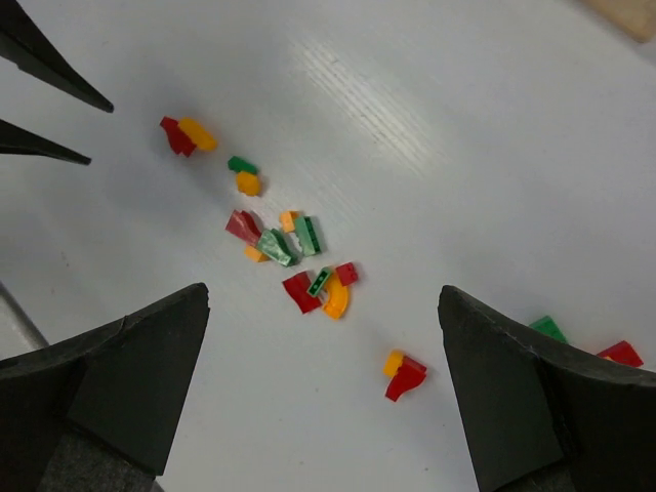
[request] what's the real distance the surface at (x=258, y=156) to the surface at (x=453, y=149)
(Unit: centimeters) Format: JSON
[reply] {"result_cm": 16.0}
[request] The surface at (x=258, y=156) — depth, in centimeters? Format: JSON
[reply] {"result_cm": 34.3}
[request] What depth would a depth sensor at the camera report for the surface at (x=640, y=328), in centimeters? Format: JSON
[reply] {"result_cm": 27.3}
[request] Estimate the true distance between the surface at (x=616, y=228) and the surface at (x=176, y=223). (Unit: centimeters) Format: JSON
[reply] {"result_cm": 35.2}
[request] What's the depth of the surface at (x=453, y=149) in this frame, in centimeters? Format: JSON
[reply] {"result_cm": 30.0}
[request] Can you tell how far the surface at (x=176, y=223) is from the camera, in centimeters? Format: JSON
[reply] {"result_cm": 36.8}
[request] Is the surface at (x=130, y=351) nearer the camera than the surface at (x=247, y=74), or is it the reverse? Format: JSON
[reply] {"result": "surface at (x=130, y=351)"}
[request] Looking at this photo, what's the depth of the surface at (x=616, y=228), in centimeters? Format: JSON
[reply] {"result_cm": 27.4}
